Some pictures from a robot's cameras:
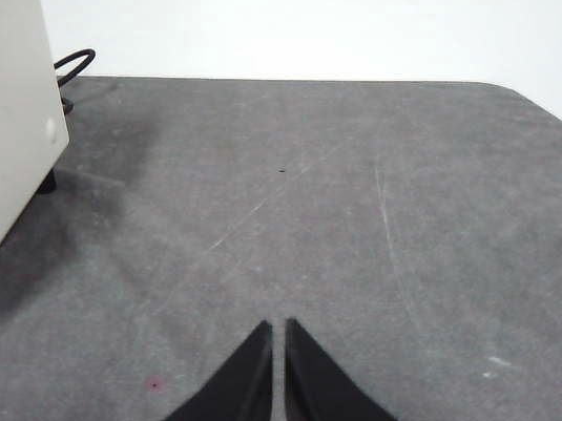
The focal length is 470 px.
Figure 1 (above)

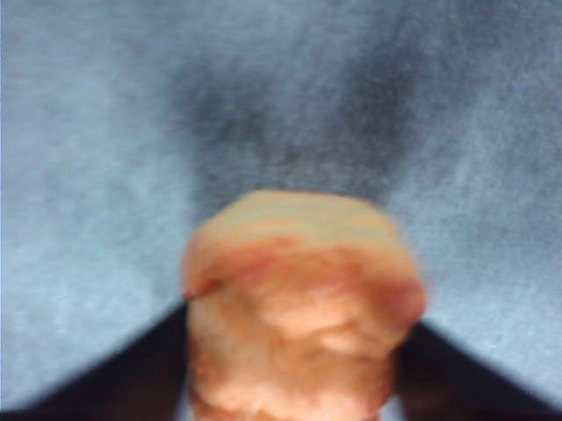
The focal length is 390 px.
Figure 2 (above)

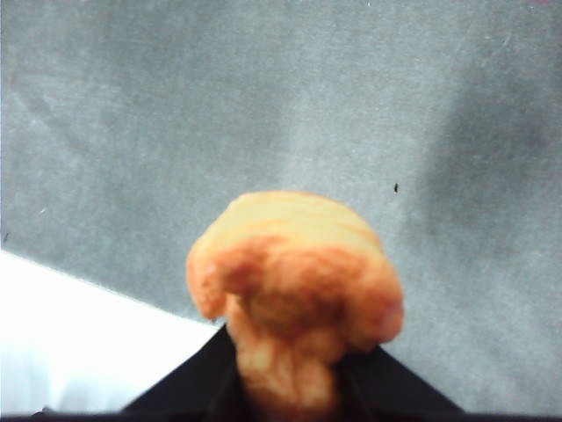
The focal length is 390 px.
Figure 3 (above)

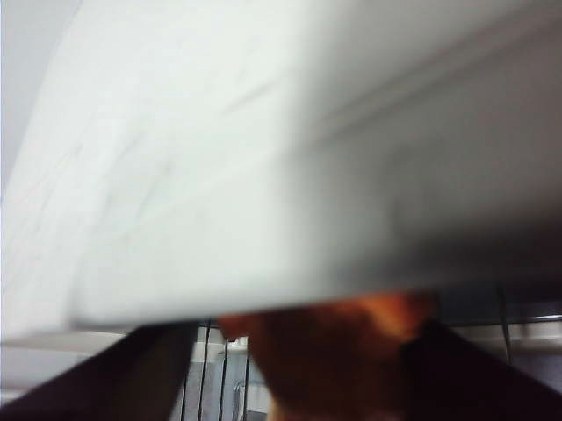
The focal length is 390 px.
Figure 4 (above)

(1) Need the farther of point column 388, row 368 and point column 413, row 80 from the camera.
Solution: point column 388, row 368
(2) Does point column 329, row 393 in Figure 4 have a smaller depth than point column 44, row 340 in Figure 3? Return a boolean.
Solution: True
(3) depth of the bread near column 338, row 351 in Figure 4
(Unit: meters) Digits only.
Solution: 0.095
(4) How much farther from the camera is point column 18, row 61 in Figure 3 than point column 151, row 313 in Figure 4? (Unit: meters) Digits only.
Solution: 0.272
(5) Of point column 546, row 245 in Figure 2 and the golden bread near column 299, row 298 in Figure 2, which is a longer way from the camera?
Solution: point column 546, row 245 in Figure 2
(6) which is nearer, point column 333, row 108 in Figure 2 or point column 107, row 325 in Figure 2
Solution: point column 333, row 108 in Figure 2
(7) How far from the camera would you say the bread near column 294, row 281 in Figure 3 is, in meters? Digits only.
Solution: 0.078
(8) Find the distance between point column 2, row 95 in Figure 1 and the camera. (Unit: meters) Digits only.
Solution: 0.290
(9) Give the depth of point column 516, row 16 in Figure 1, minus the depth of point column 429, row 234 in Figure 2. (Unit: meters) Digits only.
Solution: 0.556
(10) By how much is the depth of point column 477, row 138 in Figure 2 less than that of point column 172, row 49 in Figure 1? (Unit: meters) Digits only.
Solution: 0.553
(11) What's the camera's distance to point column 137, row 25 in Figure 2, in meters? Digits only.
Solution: 0.096
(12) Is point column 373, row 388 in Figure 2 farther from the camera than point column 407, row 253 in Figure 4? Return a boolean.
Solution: True
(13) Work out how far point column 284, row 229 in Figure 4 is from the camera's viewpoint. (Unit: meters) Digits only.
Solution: 0.067
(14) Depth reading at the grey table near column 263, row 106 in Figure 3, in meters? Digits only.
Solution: 0.280
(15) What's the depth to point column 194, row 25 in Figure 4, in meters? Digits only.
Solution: 0.091
